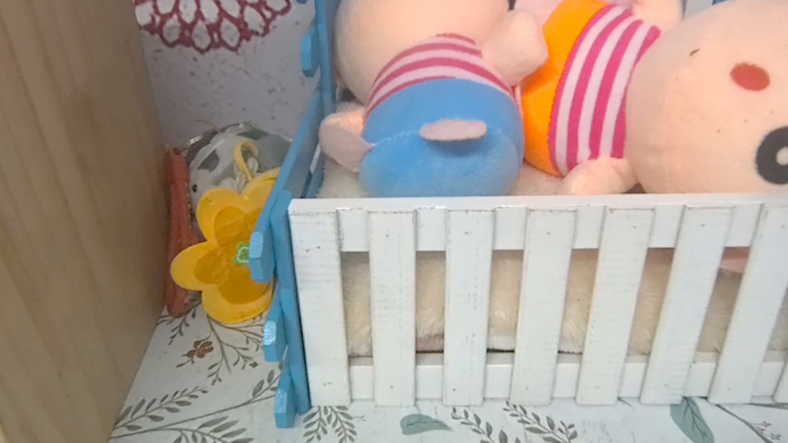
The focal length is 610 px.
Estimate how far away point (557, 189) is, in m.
0.308
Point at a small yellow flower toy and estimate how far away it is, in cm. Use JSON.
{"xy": [208, 266], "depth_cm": 32.8}
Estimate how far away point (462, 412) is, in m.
0.287
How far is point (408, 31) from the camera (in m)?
0.319
